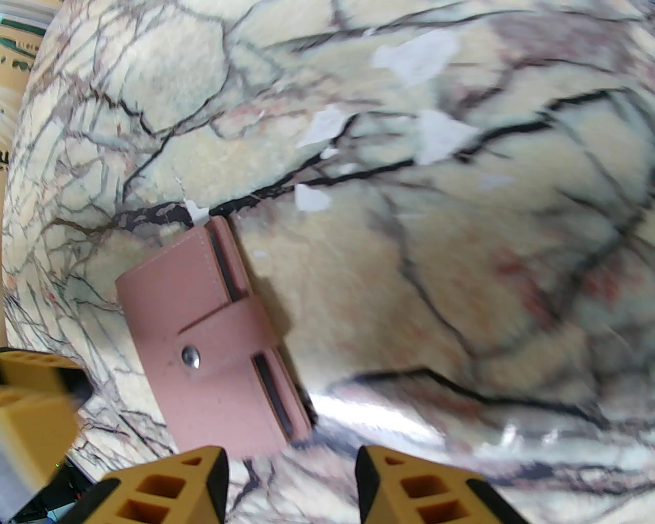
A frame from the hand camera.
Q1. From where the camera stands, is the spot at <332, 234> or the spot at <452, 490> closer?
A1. The spot at <452, 490>.

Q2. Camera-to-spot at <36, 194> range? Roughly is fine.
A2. 29 centimeters.

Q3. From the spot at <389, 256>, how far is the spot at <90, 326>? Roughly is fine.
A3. 22 centimeters.

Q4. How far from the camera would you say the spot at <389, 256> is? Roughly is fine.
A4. 12 centimeters.

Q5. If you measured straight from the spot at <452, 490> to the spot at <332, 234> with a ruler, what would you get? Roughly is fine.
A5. 10 centimeters.

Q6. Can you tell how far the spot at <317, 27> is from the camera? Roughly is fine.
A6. 13 centimeters.

